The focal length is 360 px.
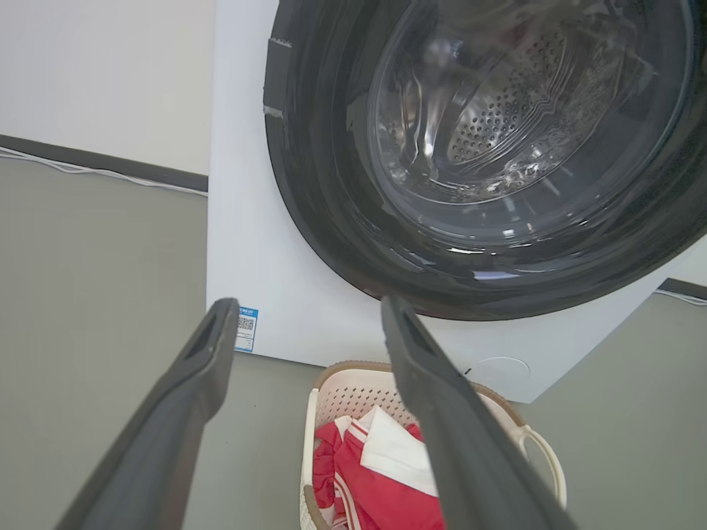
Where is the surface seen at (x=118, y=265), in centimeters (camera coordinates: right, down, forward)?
(-48.5, 0.0, 70.4)

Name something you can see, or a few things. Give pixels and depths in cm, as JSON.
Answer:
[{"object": "basket", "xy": [347, 390], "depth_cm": 52.0}]

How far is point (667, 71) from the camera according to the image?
1.318 ft

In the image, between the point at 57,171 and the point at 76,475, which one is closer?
the point at 76,475

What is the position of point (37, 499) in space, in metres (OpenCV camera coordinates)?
(-0.384, 0.287, 0.380)

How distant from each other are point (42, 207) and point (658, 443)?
1466 millimetres

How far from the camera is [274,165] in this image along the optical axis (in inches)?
14.94

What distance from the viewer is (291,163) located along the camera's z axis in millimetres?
380

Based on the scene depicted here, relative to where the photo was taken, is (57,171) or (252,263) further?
(57,171)

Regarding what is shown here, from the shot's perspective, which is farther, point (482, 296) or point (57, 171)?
point (57, 171)

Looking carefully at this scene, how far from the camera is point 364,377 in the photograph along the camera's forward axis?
0.516 meters

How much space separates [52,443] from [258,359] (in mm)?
313

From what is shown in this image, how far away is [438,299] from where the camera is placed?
1.695ft

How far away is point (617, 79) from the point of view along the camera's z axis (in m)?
0.418

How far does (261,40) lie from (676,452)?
1100 mm

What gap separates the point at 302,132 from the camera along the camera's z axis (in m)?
0.371

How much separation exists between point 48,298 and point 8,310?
6.1 cm

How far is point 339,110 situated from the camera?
389 millimetres
